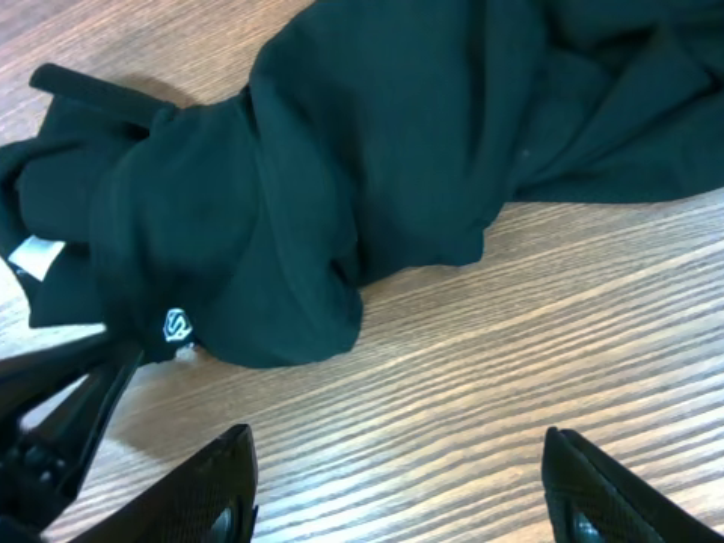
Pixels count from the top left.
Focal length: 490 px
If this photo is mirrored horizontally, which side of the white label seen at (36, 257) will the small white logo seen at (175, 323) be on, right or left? left
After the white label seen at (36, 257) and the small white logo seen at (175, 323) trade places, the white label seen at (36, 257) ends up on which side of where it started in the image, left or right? right
